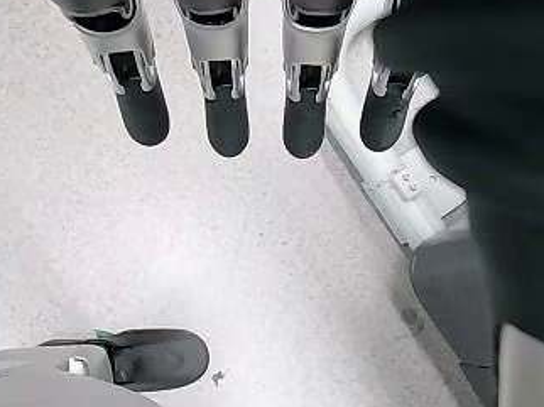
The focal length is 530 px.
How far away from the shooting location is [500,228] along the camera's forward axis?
6.7 cm

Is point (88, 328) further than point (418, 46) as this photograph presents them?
Yes

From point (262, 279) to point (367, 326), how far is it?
153 mm

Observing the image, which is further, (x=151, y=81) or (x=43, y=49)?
(x=43, y=49)

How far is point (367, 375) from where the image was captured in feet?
2.168

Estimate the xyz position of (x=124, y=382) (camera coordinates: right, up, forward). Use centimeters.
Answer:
(-16.4, -19.8, 56.6)

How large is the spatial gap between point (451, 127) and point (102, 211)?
0.621 meters

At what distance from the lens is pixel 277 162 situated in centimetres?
70.0

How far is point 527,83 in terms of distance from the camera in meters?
0.057

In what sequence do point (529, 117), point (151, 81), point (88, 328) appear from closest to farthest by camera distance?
1. point (529, 117)
2. point (151, 81)
3. point (88, 328)

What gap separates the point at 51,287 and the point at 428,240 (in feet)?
1.488

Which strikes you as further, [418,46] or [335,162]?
[335,162]

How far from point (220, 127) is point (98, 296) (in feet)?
1.572

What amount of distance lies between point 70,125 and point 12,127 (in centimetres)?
6.2

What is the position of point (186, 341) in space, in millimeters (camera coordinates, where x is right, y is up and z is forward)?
(-100, -162, 604)

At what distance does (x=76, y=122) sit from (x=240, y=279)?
0.266 metres

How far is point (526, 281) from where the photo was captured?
68 millimetres

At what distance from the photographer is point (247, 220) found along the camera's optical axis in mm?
676

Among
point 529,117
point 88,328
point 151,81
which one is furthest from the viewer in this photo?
point 88,328

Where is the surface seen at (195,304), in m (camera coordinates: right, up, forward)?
(-0.094, -0.124, 0.639)

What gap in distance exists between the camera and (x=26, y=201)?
0.633 metres

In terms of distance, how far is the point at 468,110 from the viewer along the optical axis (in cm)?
6.4

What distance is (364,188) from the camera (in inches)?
27.85
